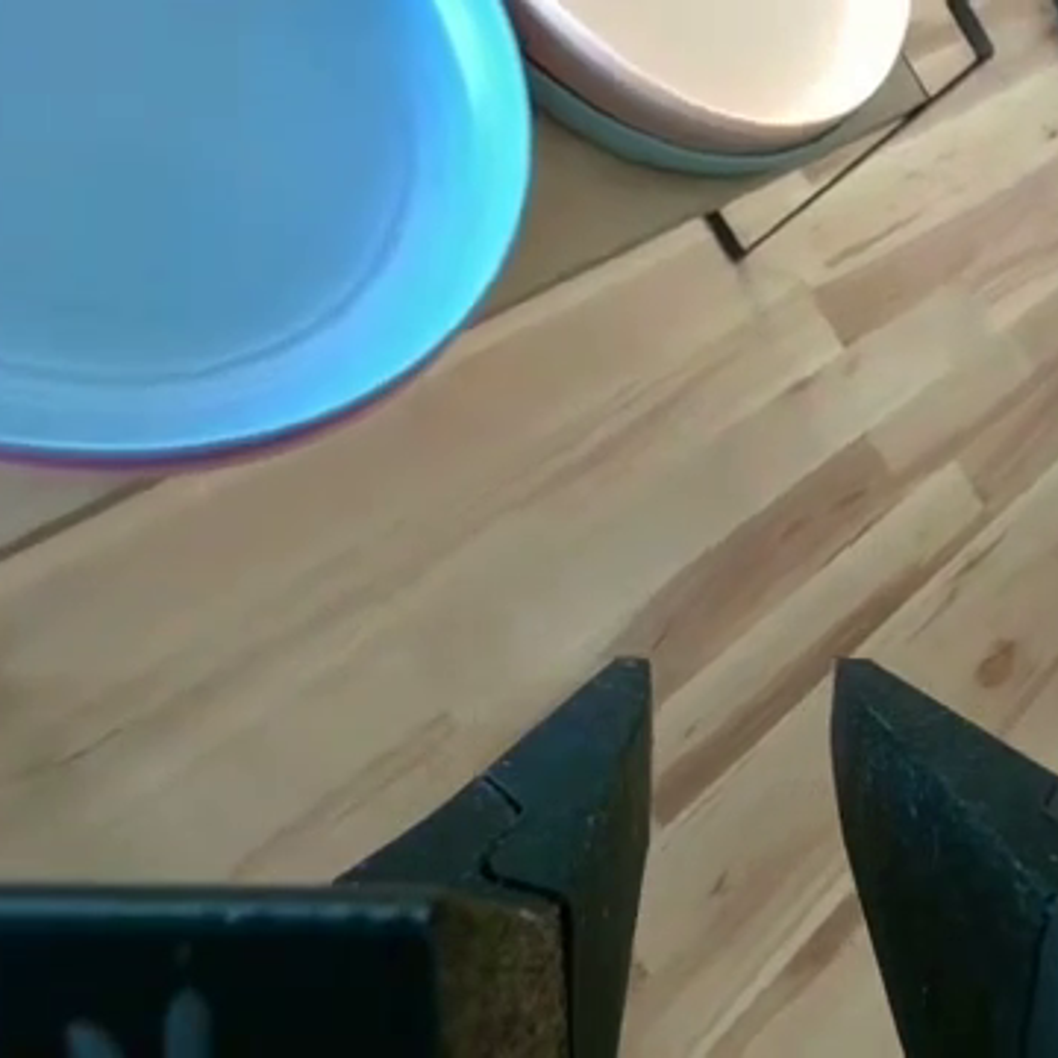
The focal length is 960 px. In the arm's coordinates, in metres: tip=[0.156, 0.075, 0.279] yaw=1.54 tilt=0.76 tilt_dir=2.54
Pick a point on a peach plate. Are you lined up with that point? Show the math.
Peach plate: pixel (724, 74)
Where the gripper would land if lowered straight down: (345, 776)
Error right in the picture ≈ 0.068 m
Error up in the picture ≈ 0.205 m
Picture right, in the arm's axes = (cos(yaw), sin(yaw)) = (cos(1.54), sin(1.54)) = (0.031, 1.000)
Picture up, in the arm's axes = (-sin(yaw), cos(yaw)) = (-1.000, 0.031)
Move = error right × picture right + error up × picture up = 0.068 × (0.031, 1.000) + 0.205 × (-1.000, 0.031) = (-0.203, 0.074) m
Goal = tip + move = (0.156, 0.075) + (-0.203, 0.074) = (-0.047, 0.149) m
Length of the move = √((-0.203)² + 0.074²) = 0.216 m
Lined up (within 0.02 m)? 0.216 ≥ 0.02, so no
